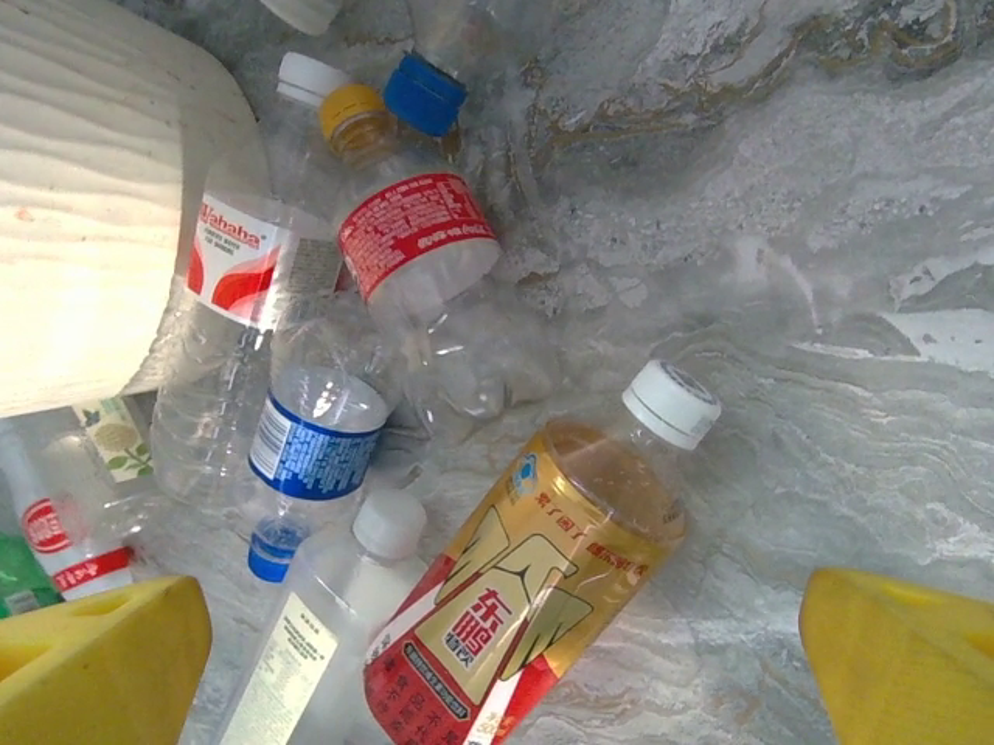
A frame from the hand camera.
What are the components, in centimeters, of the vector that starts at the fingertips and ends at the white-labelled bottle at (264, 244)? Use camera axes x right, y down, z forward.
=> -10.5, -9.3, 17.5
